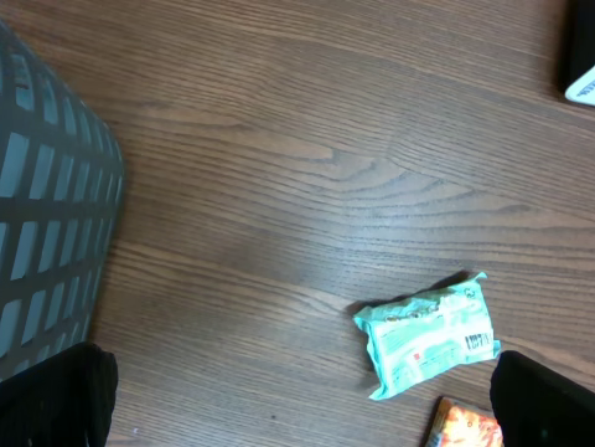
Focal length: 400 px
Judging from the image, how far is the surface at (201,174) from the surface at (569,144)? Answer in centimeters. 33.7
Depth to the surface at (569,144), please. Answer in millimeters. 368
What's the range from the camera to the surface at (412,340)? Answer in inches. 13.0
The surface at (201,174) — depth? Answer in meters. 0.346
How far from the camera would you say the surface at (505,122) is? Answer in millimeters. 364
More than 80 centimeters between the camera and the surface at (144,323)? no
